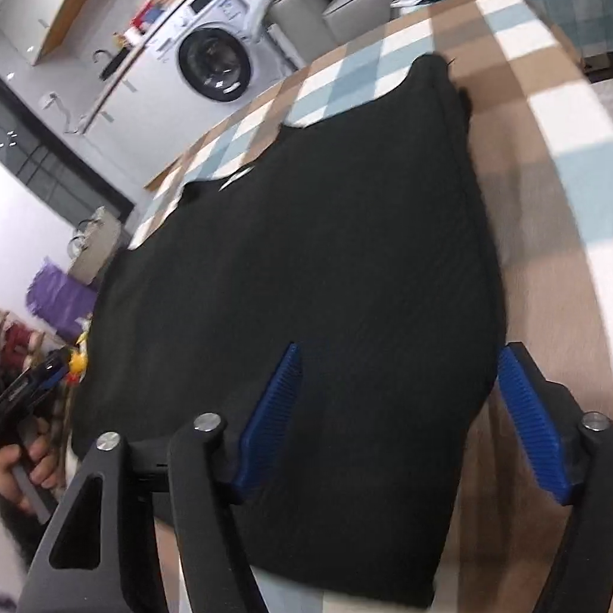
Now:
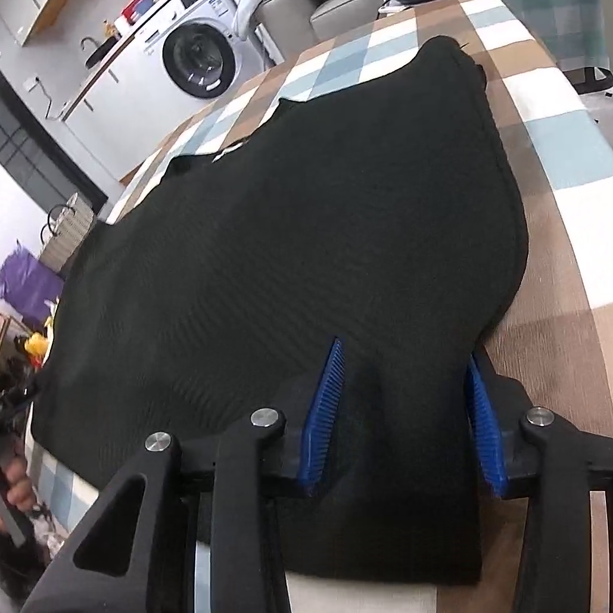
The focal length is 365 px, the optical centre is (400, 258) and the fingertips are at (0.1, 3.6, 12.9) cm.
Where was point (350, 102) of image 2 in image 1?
[349, 129]
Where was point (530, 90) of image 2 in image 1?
[559, 115]
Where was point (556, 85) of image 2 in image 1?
[583, 107]
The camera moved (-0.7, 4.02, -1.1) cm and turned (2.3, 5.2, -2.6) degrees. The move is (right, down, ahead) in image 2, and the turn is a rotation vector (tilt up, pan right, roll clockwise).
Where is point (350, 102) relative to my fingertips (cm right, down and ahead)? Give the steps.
Same point in image 1: (349, 129)
Lens distortion: too large to triangulate
Depth by eye ≈ 27.9 cm
Right of the camera ≈ -4.1 cm
Down from the camera ≈ -12.8 cm
From the fingertips = (right, down, depth) − fingertips = (-4.1, -12.8, 27.9) − (0.1, 3.6, 12.9) = (-4.2, -16.4, 15.0) cm
Would closing now pinch that exact spot? no
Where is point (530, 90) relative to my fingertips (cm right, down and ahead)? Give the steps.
Same point in image 1: (559, 115)
Lens distortion: too large to triangulate
Depth by eye ≈ 23.1 cm
Right of the camera ≈ 9.4 cm
Down from the camera ≈ -12.1 cm
From the fingertips = (right, down, depth) − fingertips = (9.4, -12.1, 23.1) − (0.1, 3.6, 12.9) = (9.3, -15.7, 10.2) cm
Would closing now pinch that exact spot? no
